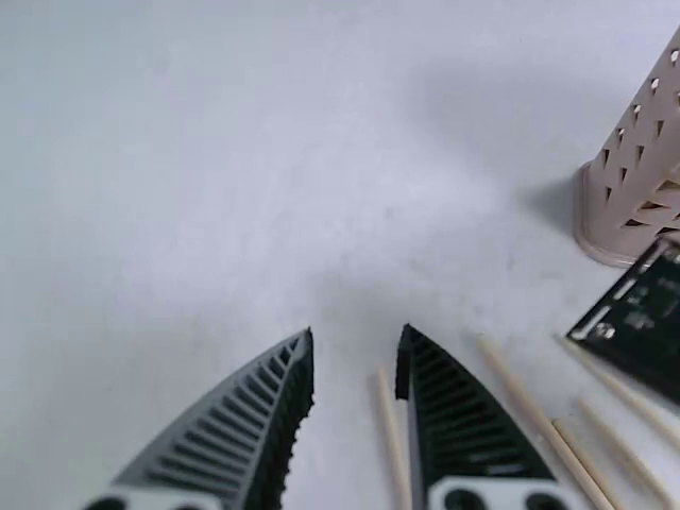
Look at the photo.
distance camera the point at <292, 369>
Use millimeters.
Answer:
112 mm
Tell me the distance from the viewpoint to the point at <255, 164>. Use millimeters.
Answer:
298 mm
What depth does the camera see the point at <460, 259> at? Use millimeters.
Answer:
263 mm
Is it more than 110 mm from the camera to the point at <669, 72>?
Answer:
yes
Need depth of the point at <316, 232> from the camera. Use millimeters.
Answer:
273 mm
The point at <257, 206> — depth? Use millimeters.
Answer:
282 mm
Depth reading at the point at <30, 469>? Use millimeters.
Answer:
215 mm
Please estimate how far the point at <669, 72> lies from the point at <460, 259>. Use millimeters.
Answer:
125 mm
